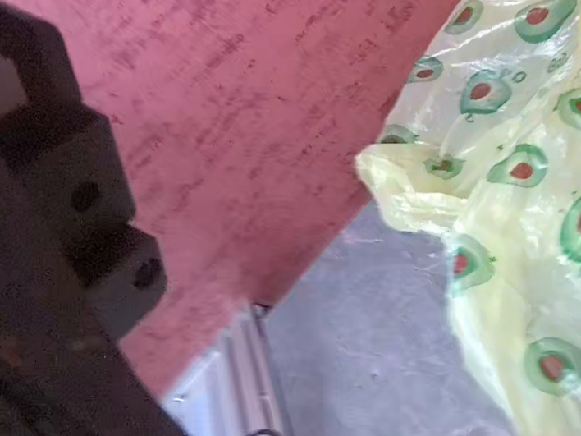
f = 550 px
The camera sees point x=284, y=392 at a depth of 63.9 cm.
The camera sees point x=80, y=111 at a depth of 13.3 cm.
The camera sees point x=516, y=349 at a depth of 37.6 cm.
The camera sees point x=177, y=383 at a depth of 81.4 cm.
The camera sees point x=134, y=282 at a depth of 15.0 cm.
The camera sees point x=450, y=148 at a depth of 55.9 cm.
